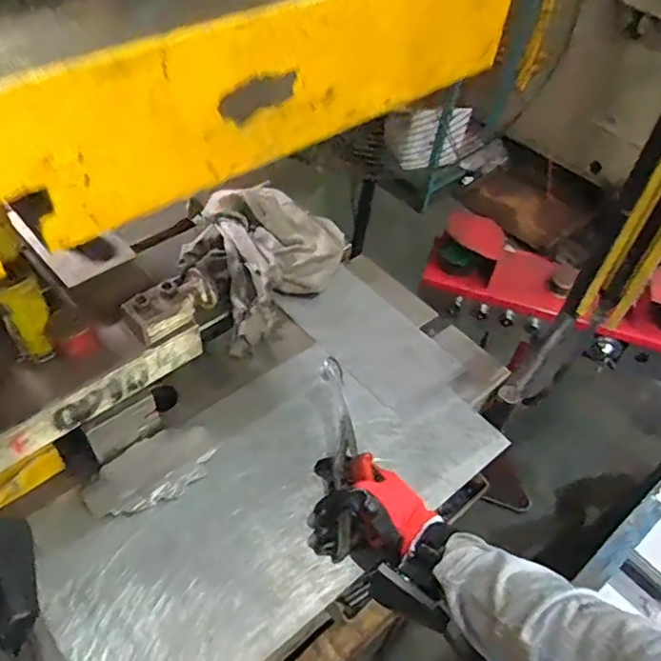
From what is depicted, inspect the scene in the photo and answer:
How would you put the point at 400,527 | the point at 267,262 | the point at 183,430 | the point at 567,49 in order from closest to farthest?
the point at 400,527 → the point at 183,430 → the point at 267,262 → the point at 567,49

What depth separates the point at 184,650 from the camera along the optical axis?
544 mm

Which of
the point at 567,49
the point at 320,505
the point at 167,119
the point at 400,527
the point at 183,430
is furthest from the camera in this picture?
the point at 567,49

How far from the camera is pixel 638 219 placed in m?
0.624

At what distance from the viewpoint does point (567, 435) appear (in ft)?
6.694

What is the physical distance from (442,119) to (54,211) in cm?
231.3

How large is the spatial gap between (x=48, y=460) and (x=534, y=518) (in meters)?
1.560

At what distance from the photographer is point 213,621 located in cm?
56.1

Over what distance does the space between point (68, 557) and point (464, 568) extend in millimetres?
382

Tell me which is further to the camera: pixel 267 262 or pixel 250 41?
pixel 267 262

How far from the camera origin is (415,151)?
2.494 metres

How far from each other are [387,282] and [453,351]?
146 mm

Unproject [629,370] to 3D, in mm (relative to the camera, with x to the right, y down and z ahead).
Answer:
(666, 88, 1322)

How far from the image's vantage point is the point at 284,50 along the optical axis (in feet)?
1.057

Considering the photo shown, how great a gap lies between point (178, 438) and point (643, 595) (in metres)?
1.163

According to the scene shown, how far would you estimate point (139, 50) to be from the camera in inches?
10.54

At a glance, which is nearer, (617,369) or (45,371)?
(45,371)

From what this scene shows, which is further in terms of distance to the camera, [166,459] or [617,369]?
[617,369]

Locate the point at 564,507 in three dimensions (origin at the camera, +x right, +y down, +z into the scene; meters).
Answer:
(0.698, 0.527, 1.769)

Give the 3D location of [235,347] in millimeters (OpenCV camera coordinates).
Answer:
(-122, 21, 760)

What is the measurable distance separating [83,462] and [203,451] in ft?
0.420

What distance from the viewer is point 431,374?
0.764m

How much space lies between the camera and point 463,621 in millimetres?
491
